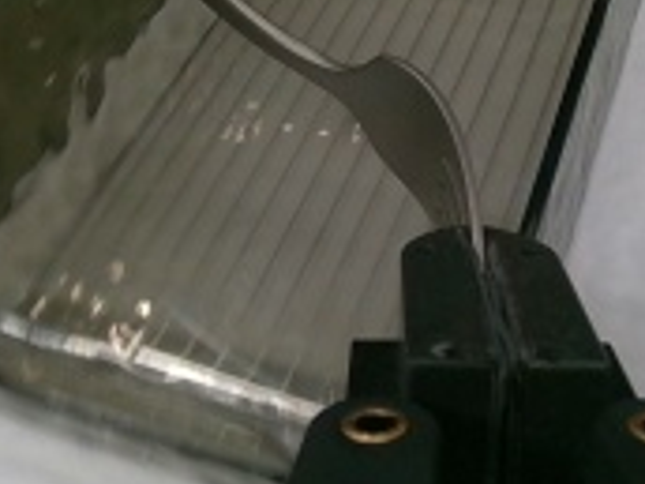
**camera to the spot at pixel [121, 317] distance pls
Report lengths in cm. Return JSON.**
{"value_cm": 24.4}

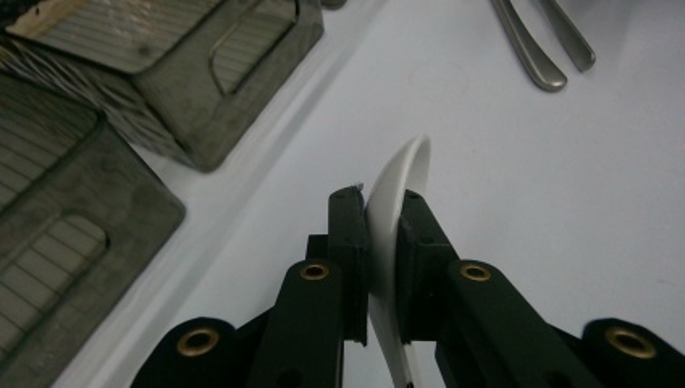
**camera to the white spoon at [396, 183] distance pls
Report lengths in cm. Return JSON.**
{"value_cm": 9.8}

